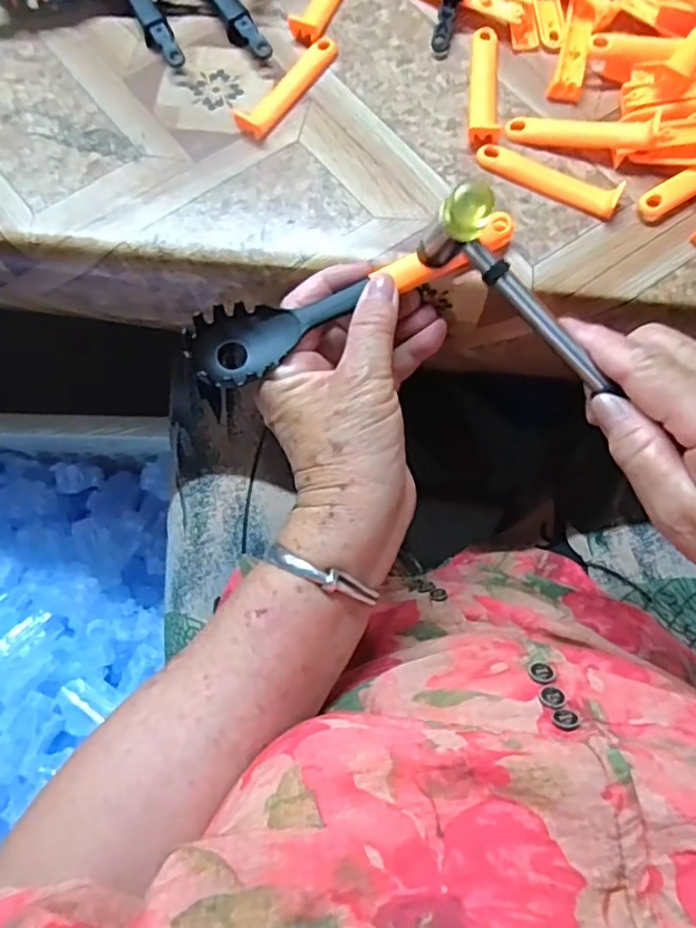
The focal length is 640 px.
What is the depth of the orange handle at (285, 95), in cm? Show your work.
Edge pixels: (241, 132), (337, 49)
Real span across the view ≈ 7.0 cm
Apparent span = √((337 - 241)² + (132 - 49)²) = 127 px
Distance = focal length × real span / apparent span = 640 × 7.0 / 127 = 35.3 cm
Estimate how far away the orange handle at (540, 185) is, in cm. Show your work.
Edge pixels: (476, 159), (619, 204)
Real span across the view ≈ 7.7 cm
Apparent span = √((619 - 476)² + (204 - 159)²) = 150 px
Distance = focal length × real span / apparent span = 640 × 7.7 / 150 = 32.9 cm
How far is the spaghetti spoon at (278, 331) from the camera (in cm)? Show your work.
Edge pixels: (187, 352), (509, 242)
Real span across the view ≈ 16.3 cm
Apparent span = √((509 - 187)² + (352 - 242)²) = 340 px
Distance = focal length × real span / apparent span = 640 × 16.3 / 340 = 30.7 cm
